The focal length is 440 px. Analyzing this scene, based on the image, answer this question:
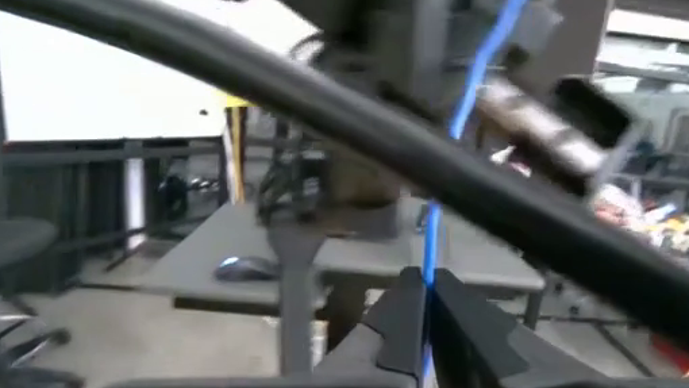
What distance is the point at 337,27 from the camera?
15.4 cm

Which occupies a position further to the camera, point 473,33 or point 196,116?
point 196,116

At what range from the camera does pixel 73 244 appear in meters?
2.566

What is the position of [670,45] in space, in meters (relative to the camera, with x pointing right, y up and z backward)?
(2.610, 1.195, -3.254)

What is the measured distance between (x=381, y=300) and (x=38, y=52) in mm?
2645

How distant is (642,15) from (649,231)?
213.2 cm

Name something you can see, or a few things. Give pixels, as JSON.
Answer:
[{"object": "thin blue wire", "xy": [478, 60]}]

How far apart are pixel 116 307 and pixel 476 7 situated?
275.3 cm

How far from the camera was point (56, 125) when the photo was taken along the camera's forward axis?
7.603ft

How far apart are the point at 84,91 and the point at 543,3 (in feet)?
8.722

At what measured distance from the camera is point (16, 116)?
2183mm

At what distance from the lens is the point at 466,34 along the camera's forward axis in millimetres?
136

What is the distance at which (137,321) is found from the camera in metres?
2.366

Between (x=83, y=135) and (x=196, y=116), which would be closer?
(x=83, y=135)

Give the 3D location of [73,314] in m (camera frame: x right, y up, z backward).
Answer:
(-1.411, -0.633, -2.379)

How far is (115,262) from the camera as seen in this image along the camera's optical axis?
2.982 metres

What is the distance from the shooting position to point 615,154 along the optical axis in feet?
0.449

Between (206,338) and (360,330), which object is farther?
(206,338)
